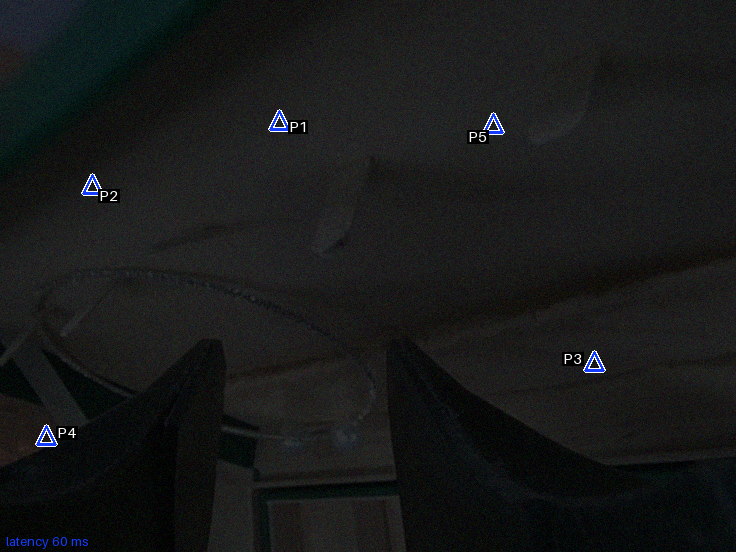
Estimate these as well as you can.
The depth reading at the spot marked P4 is 302 millimetres.
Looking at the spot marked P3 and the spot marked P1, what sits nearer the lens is the spot marked P1.
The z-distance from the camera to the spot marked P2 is 126 millimetres.
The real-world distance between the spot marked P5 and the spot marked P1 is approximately 35 millimetres.
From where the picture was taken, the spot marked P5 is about 107 millimetres away.
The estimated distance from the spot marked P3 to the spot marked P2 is 135 millimetres.
